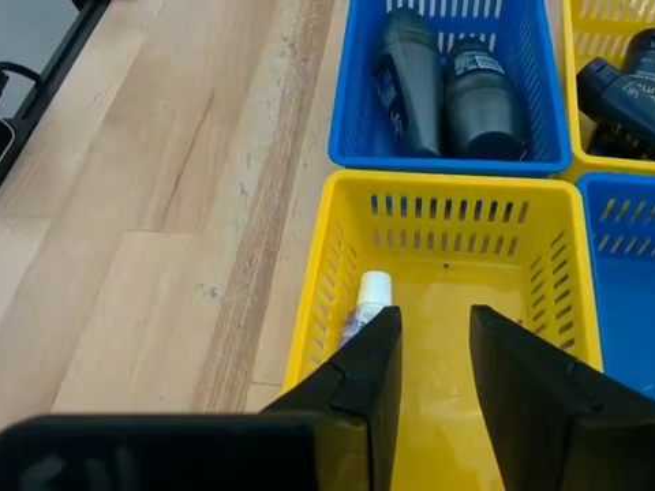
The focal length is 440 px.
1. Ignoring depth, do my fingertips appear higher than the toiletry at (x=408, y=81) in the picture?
no
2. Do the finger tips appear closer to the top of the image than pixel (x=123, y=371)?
yes
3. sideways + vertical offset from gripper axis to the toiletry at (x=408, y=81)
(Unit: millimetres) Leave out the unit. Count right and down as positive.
[-1, -57]
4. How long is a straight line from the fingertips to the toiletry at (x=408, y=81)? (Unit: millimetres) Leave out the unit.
179
